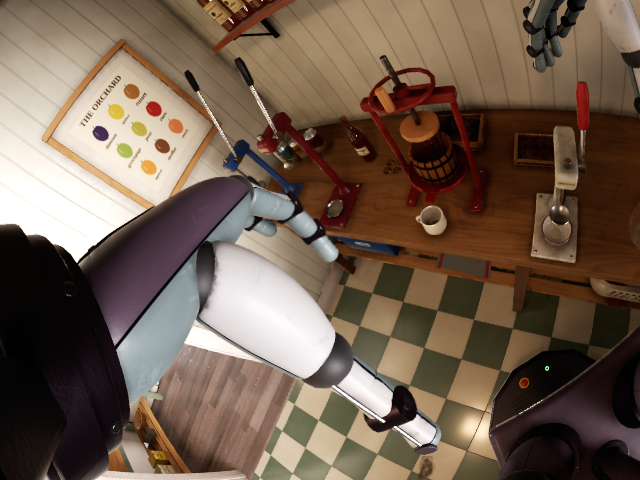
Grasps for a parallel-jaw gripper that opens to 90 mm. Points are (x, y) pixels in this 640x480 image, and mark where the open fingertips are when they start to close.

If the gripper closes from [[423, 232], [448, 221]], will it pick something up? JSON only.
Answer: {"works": true}

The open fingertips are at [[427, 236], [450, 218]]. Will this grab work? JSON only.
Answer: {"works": true}

